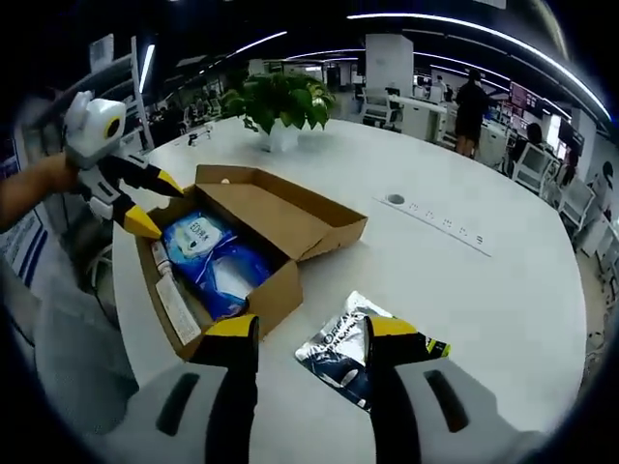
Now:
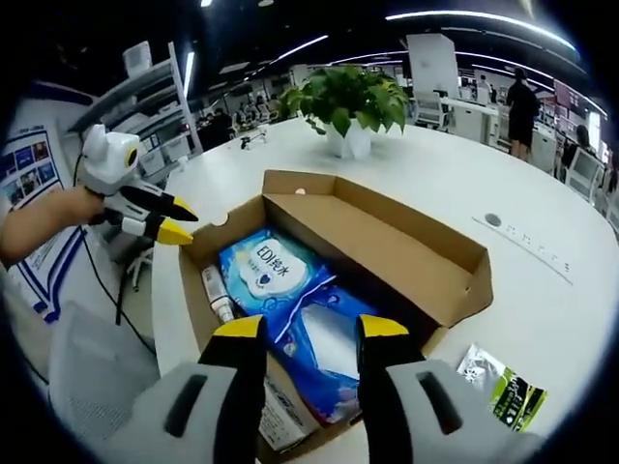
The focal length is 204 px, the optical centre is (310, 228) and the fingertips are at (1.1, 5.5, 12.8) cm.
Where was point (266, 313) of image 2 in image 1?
[192, 266]
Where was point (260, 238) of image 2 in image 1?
[194, 217]
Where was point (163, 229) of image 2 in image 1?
[128, 217]
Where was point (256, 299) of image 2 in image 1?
[187, 258]
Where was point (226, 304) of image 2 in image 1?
[167, 266]
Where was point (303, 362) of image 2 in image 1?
[208, 291]
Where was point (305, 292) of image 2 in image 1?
[215, 247]
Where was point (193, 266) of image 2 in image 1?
[146, 243]
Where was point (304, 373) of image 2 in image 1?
[209, 298]
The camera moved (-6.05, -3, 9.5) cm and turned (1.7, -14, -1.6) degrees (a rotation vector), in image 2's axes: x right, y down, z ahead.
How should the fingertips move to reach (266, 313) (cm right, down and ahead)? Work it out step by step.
Match in image 1: (192, 266)
Lens distortion: significant, but it mostly cancels in the depth
With the camera's turn undone = (192, 266) rotated by (-1.7, 14, 1.6) degrees = (250, 266)
Shift in y = 266 - 313 = -47 px
Pixels from centre = 266 - 228 = 38 px
Depth = (focal length · move down - pixels from centre · move ahead) / shift = (204 · (-3) - 38 · 9.5) / (-47) = (-612 - 361) / (-47) = -973 / (-47) = 20.7 cm
Right of the camera ≈ -4.8 cm
Down from the camera ≈ 9.4 cm
From the fingertips = (right, down, depth) - fingertips = (-4.8, 9.4, 20.7) - (1.1, 5.5, 12.8) = (-5.9, 3.9, 7.9) cm
Between the fingers? no
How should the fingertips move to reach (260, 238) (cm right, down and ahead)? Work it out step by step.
Match in image 1: (194, 217)
Lens distortion: too large to triangulate
Depth ≈ 31.2 cm
Right of the camera = (x - centre x) · depth / focal length = (260 - 310) · 31.2 / 204 = -7.6 cm
Down from the camera = (y - centre y) · depth / focal length = (238 - 228) · 31.2 / 204 = 1.5 cm
From the fingertips = (right, down, depth) - fingertips = (-7.6, 1.5, 31.2) - (1.1, 5.5, 12.8) = (-8.7, -4.0, 18.4) cm
Between the fingers? no
